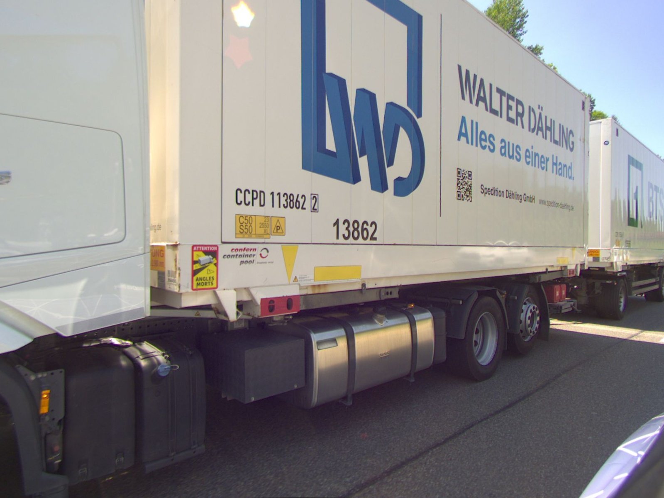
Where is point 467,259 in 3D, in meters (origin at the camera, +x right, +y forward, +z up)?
(1.40, 4.42, -0.11)

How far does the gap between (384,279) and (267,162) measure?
152cm

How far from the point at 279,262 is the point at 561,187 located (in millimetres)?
5337

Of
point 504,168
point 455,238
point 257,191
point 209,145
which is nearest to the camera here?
point 209,145

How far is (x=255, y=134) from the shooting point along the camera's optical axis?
2.57 meters

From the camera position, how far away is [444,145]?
13.5 ft

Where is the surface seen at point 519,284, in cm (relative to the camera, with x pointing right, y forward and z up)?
(254, 583, -46)

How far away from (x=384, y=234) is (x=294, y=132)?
112cm

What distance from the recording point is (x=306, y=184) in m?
2.89

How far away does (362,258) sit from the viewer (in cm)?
331

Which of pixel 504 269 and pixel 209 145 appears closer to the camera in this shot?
pixel 209 145

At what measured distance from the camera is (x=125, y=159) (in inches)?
80.8

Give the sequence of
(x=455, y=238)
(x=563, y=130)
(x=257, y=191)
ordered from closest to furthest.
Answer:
(x=257, y=191)
(x=455, y=238)
(x=563, y=130)

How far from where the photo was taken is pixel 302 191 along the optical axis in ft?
9.37

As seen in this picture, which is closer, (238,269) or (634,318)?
(238,269)

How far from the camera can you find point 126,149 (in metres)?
2.05

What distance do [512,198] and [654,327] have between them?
5448 millimetres

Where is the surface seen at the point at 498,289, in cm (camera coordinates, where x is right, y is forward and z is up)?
(206, 532, -49)

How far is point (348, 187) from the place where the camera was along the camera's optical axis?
3187mm

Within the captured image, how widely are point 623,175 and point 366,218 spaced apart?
27.1 ft

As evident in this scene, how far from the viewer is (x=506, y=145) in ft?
16.6

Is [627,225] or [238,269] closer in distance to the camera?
[238,269]

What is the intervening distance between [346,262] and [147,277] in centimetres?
151
